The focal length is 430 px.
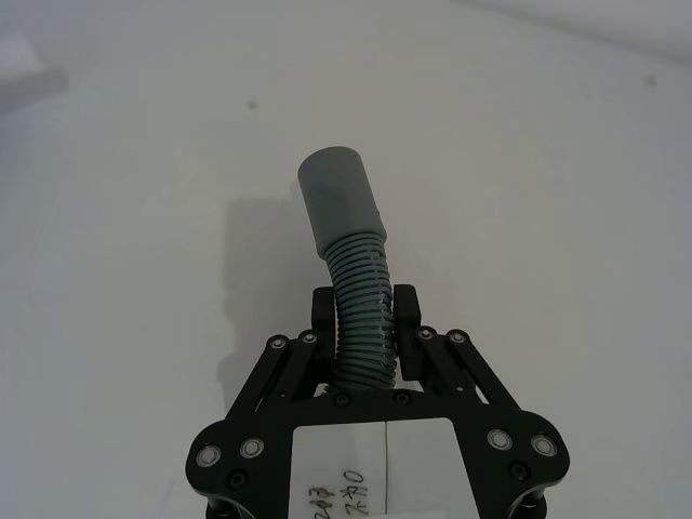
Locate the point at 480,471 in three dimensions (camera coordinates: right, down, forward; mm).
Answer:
(32, 51, 100)

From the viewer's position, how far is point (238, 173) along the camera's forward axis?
240 mm

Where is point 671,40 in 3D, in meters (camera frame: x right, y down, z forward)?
(0.238, -0.161, 0.310)

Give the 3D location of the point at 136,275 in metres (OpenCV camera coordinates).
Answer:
(-0.104, 0.008, 0.208)

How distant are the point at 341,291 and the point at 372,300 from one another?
1.3 cm

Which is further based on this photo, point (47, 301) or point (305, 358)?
point (47, 301)

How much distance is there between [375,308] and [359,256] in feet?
0.072

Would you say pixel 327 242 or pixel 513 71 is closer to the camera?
pixel 327 242

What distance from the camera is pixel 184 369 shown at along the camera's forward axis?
194mm

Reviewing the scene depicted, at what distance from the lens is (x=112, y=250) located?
214mm

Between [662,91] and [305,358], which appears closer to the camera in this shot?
[305,358]

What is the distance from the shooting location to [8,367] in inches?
7.39

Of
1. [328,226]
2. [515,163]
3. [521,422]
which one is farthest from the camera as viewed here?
[515,163]

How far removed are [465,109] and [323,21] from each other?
12.4 cm

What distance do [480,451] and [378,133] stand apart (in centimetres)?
19.7

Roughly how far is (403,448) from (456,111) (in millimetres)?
221

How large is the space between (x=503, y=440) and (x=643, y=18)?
354 mm

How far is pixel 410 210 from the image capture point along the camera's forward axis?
233 millimetres

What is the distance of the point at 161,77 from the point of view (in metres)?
0.275

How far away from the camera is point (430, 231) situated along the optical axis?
0.750 ft

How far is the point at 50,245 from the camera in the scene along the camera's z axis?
215mm

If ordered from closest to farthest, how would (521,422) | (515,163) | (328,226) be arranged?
(521,422)
(328,226)
(515,163)

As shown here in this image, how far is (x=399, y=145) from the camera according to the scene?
9.94 inches
